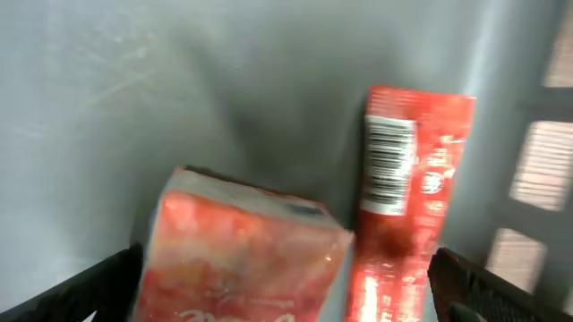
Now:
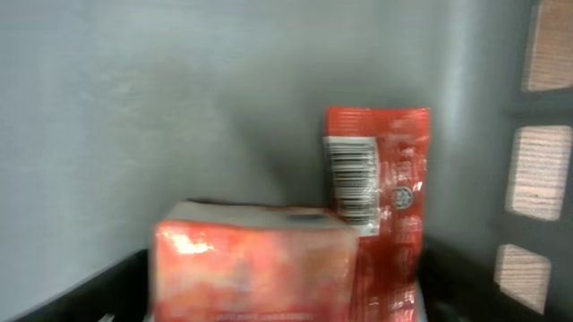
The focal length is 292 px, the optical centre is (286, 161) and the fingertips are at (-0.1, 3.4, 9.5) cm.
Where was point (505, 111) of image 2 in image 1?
[520, 103]
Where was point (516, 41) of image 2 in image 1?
[542, 35]
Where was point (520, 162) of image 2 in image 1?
[533, 151]
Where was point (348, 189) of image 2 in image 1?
[381, 169]
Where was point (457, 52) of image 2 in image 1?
[482, 41]
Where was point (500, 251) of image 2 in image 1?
[498, 233]
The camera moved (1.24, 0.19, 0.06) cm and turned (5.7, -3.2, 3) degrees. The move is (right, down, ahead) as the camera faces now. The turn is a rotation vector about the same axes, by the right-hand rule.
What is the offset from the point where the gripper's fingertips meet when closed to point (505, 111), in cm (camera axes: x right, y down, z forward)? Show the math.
In image 1: (520, 103)
Lens distortion: small
Corrected for the turn = (520, 103) rotated by (-5.7, 3.2, -3) degrees = (541, 118)
Shift in x = 541 − 505 = 36 px
Pixels from centre = 541 − 286 = 255 px
Depth = (focal length × move right − pixels from centre × move ahead) / shift = (292 × 1.24 − 255 × 0.06) / 36 = (362.08 − 15.3) / 36 = 346.78 / 36 = 9.6 cm
Right of the camera = (x − centre x) × depth / focal length = (505 − 286) × 9.6 / 292 = 7.2 cm
Down from the camera = (y − centre y) × depth / focal length = (111 − 161) × 9.6 / 292 = -1.6 cm
From the fingertips = (right, down, depth) − fingertips = (7.2, -1.6, 9.6) − (-0.1, 3.4, 9.5) = (7.3, -5.0, 0.1) cm
Is that point where the fingertips would close? no
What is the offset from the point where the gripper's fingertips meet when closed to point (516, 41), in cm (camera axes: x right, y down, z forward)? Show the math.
In image 1: (542, 35)
Lens distortion: small
Corrected for the turn = (542, 35) rotated by (-5.7, 3.2, -3) degrees = (555, 49)
Shift in x = 555 − 516 = 39 px
Pixels from centre = 555 − 286 = 269 px
Depth = (focal length × move right − pixels from centre × move ahead) / shift = (292 × 1.24 − 269 × 0.06) / 39 = (362.08 − 16.14) / 39 = 345.94 / 39 = 8.9 cm
Right of the camera = (x − centre x) × depth / focal length = (516 − 286) × 8.9 / 292 = 7.0 cm
Down from the camera = (y − centre y) × depth / focal length = (41 − 161) × 8.9 / 292 = -3.7 cm
From the fingertips = (right, down, depth) − fingertips = (7.0, -3.7, 8.9) − (-0.1, 3.4, 9.5) = (7.1, -7.1, -0.6) cm
Is that point where the fingertips would close? no
